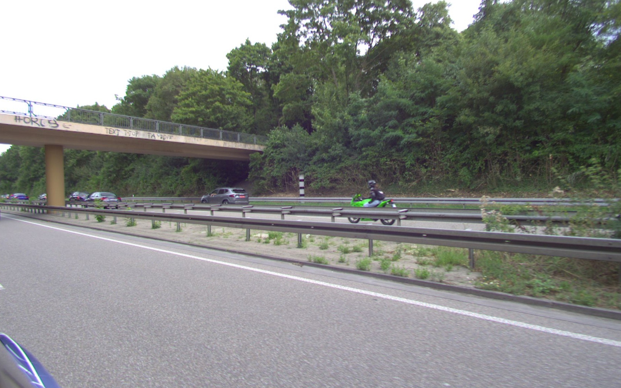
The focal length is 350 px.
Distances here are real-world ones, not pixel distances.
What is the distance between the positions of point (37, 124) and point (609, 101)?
3297 cm

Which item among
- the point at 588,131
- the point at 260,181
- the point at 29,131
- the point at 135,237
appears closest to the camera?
the point at 135,237

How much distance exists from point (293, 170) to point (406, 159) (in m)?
10.7

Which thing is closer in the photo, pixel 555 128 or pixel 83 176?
pixel 555 128

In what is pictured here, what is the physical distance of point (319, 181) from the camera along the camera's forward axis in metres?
29.7

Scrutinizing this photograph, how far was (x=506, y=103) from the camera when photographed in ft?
64.1

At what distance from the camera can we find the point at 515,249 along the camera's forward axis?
6.19 meters

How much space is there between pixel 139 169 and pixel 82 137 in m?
31.3

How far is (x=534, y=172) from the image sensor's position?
20908mm

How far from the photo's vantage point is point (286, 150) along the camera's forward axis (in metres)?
32.2

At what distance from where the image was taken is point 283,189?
33.6 meters

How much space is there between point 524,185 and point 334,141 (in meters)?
14.3

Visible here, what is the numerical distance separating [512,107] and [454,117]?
6356 millimetres

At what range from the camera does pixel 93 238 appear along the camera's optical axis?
10869 millimetres

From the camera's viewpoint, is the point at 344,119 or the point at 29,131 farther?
the point at 344,119

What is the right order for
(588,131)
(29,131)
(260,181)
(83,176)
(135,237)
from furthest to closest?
(83,176), (260,181), (29,131), (588,131), (135,237)

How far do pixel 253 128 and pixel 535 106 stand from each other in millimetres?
38509

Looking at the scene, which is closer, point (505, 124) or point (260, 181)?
point (505, 124)

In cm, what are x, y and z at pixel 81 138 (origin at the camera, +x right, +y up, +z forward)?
(-1671, 396, 2469)

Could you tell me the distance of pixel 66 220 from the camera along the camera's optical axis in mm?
18205

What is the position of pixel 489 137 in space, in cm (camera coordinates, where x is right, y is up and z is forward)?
(1019, 314, 1991)

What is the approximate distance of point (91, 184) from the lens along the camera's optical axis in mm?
68108

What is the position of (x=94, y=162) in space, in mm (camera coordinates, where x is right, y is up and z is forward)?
(-45416, 6520, 71463)
